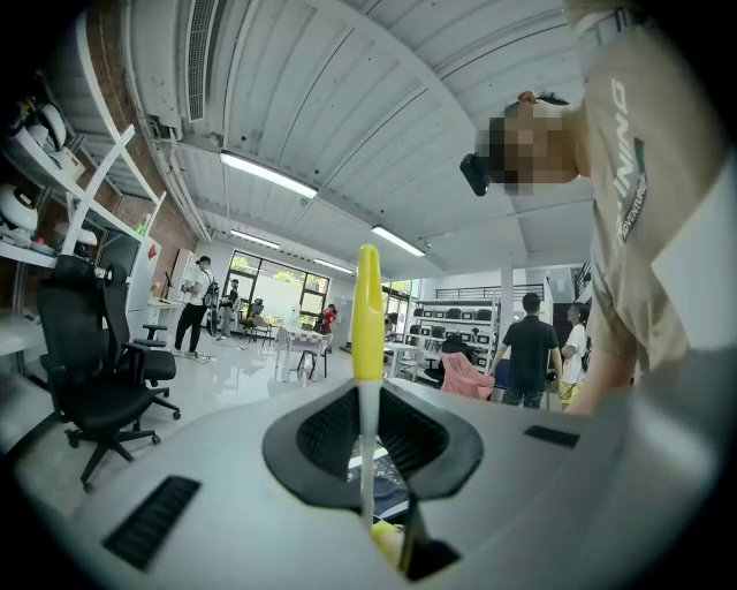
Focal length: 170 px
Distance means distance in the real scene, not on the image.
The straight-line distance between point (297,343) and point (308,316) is 310 cm.
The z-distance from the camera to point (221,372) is 199 cm.
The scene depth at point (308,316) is 549 cm.
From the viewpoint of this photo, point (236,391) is 169 cm away.
